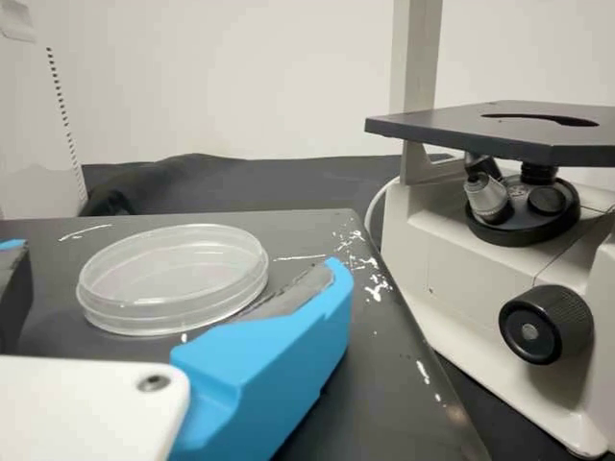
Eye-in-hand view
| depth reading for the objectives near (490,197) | 30.9 cm |
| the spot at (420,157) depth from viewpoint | 37.1 cm |
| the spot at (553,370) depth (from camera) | 28.4 cm |
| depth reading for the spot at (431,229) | 36.4 cm |
